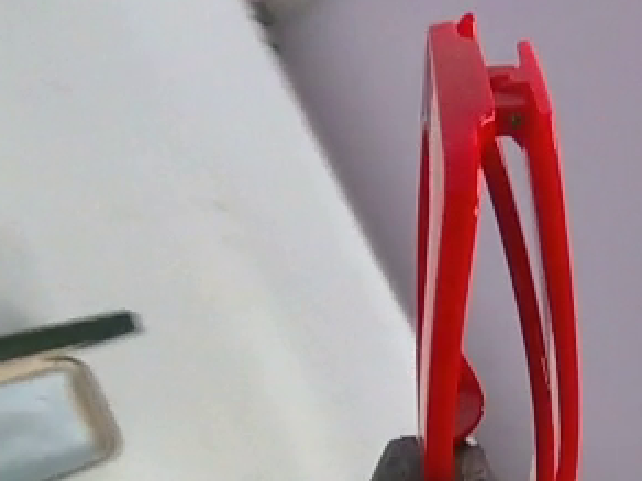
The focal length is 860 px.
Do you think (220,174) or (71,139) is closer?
(71,139)

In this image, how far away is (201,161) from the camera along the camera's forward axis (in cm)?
74.3

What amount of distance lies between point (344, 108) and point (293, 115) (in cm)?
5.2

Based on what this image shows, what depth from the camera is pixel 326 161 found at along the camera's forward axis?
893 mm

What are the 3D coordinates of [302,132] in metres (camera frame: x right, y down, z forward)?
(-0.016, -0.104, 0.877)

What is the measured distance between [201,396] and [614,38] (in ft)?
1.50

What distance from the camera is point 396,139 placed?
86.5 centimetres

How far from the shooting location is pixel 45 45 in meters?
0.67

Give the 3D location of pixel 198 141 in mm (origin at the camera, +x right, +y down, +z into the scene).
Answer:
(-98, -80, 751)

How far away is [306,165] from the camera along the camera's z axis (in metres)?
0.86

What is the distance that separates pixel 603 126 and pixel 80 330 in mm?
481

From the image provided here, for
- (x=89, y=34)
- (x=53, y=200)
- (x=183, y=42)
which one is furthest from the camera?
(x=183, y=42)

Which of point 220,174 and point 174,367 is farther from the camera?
point 220,174

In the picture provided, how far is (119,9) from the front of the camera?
74.9cm

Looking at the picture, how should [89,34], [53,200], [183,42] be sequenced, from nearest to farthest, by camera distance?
1. [53,200]
2. [89,34]
3. [183,42]

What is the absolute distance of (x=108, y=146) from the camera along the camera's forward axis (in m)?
0.67

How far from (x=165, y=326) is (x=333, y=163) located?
33.3 cm

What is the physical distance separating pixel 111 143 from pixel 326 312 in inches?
9.04

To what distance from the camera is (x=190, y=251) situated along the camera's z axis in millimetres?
685

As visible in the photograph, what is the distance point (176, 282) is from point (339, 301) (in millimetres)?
184

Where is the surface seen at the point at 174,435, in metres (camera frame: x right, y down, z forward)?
(-0.098, 0.133, 0.592)

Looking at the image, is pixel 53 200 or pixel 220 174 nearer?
pixel 53 200

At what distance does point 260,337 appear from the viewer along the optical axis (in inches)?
27.49
